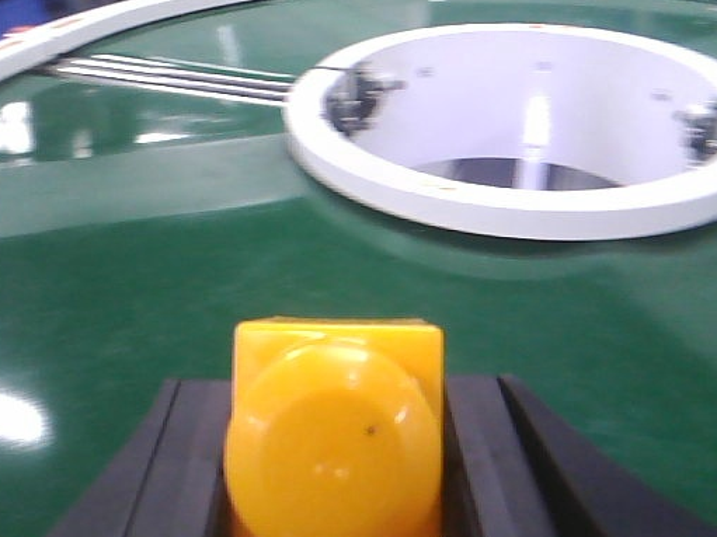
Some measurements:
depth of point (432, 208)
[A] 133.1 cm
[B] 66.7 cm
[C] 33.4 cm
[B] 66.7 cm

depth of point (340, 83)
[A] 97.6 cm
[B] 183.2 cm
[A] 97.6 cm

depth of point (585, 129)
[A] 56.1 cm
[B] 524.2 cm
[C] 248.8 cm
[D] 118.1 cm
[D] 118.1 cm

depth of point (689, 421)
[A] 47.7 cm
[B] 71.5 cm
[A] 47.7 cm

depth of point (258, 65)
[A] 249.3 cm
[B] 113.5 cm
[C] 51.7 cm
[B] 113.5 cm

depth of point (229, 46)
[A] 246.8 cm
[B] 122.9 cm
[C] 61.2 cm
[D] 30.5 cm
[B] 122.9 cm

